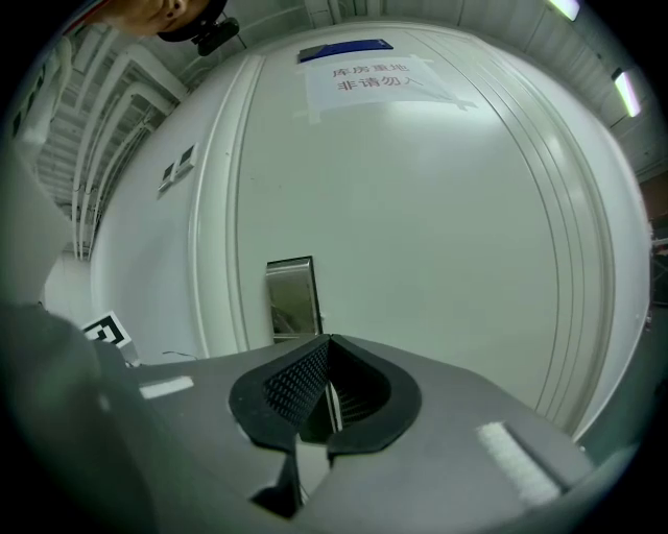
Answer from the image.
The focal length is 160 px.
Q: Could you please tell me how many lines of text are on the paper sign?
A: There are two lines of text on the sign.
Q: What is the depth value of point (350,233)? A rough figure will do.
A: approximately 20 cm
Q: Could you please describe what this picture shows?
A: A fisheye view from behind a dark gripper shows a large pale door with a metal plate, a paper sign with Chinese writing taped near its top, and white pipes along the ceiling at the left.
Q: Could you estimate how far the lock plate at (290,297) is from the camera? A rough figure will do.
A: approximately 20 cm
Q: Give me the depth of point (397,253). A rough figure will do.
A: approximately 19 cm
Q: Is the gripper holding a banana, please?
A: No, it isn't.
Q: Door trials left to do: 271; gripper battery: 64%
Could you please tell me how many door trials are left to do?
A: There are 271 door trials left to do.
